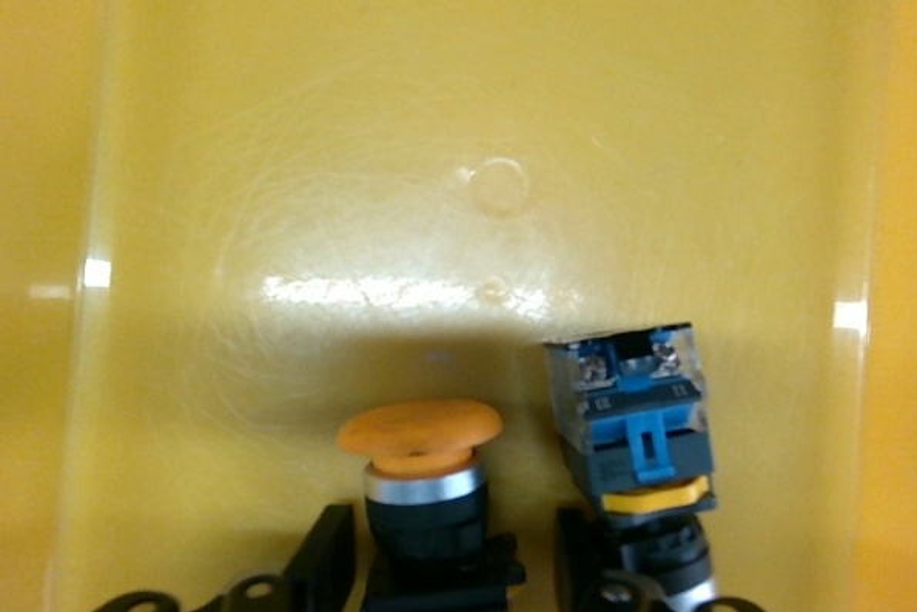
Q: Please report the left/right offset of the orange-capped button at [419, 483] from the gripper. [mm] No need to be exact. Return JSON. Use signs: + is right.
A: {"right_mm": -7}
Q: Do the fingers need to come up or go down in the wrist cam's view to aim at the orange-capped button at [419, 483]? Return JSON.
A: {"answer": "up"}
